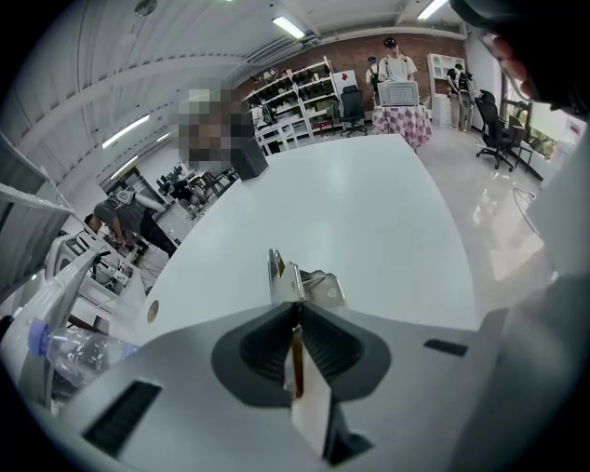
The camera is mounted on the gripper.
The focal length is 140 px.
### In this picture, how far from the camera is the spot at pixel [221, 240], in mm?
Roughly 279 millimetres.

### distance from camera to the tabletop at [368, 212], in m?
Estimated at 0.192 metres.

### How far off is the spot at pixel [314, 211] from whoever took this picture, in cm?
23.5 centimetres, roughly.

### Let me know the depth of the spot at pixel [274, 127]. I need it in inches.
Estimated at 74.3 inches.

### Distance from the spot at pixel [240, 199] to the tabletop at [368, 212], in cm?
Approximately 32.7 centimetres.

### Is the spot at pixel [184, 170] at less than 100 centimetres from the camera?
nope

